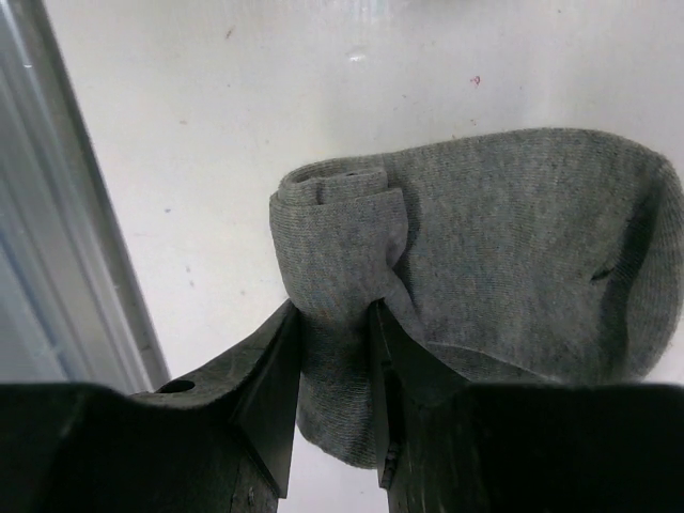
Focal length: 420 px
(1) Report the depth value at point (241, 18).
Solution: 0.136 m.
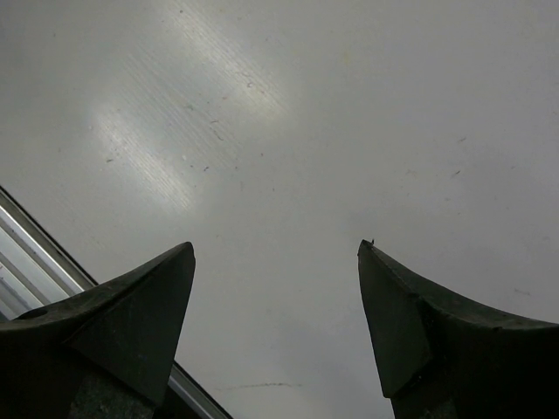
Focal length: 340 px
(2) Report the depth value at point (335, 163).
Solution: 0.374 m.
